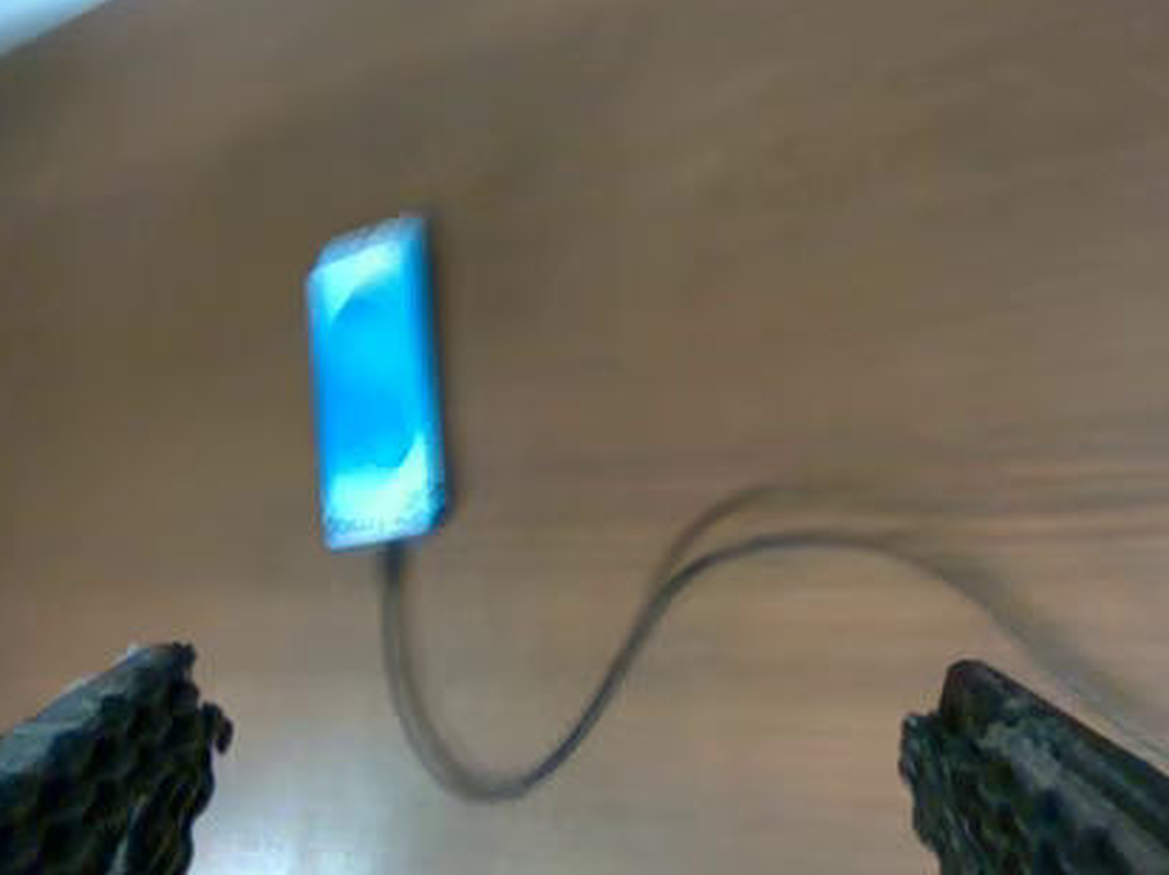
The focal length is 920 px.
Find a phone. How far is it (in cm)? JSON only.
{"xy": [383, 454], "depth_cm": 47.2}
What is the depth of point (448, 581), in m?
0.45
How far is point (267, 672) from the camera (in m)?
0.50
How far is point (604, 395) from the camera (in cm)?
42.9
